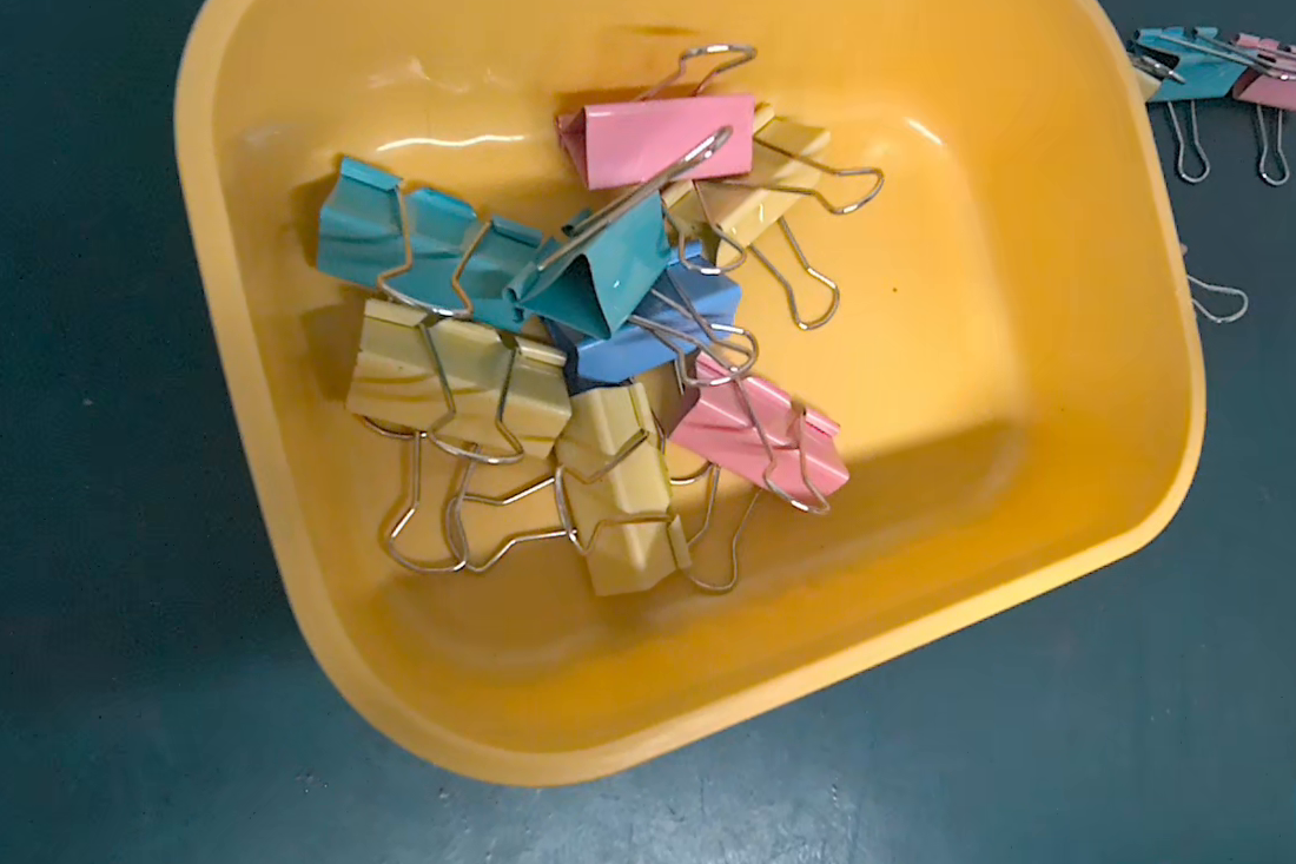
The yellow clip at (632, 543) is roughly 28mm across.
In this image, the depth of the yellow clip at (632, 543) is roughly 207mm.
